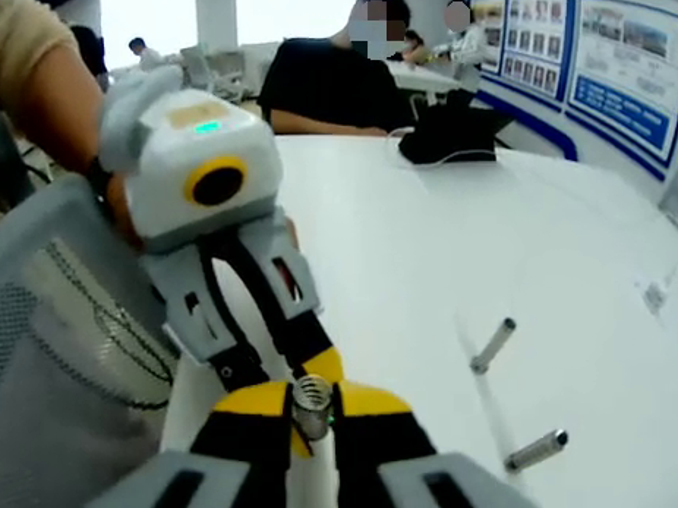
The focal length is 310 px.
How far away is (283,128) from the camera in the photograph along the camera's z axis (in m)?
0.935

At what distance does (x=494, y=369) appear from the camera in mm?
224

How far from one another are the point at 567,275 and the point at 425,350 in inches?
9.46

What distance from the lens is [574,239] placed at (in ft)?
1.256

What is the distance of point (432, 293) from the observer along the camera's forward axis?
0.291m

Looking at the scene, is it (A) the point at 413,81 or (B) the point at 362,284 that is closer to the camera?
(B) the point at 362,284

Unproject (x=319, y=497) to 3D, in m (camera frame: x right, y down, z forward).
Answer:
(-0.008, 0.152, 0.148)

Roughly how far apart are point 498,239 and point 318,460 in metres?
0.334

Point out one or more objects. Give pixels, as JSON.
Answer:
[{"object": "spring", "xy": [309, 406]}]

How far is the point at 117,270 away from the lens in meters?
0.192

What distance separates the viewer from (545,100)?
7.218 feet

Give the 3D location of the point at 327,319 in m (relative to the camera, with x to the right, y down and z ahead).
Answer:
(-0.010, 0.057, 0.260)

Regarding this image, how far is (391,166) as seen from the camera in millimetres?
515

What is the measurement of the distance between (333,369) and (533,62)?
3460 mm

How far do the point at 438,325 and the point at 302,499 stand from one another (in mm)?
181

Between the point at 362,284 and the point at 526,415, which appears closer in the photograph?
the point at 526,415

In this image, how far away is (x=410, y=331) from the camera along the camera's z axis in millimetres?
255

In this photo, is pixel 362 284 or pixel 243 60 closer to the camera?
pixel 362 284
